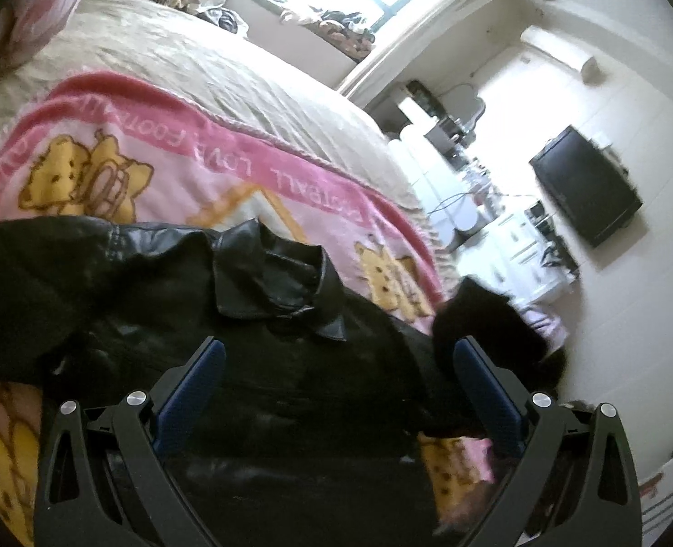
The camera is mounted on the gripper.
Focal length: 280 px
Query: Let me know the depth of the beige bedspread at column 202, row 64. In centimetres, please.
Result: Around 59.6 centimetres.
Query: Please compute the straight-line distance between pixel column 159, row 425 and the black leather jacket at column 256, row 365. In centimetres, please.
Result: Around 23.0 centimetres.
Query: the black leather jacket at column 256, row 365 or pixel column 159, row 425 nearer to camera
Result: Pixel column 159, row 425.
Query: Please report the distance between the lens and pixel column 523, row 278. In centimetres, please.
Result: Around 125.7 centimetres.
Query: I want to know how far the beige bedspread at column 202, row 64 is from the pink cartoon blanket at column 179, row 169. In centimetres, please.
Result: Around 55.0 centimetres.
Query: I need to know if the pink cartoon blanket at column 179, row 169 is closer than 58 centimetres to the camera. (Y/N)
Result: Y.
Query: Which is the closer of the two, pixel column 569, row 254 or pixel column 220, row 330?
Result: Pixel column 220, row 330.
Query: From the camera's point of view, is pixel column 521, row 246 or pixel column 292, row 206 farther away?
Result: Pixel column 521, row 246.
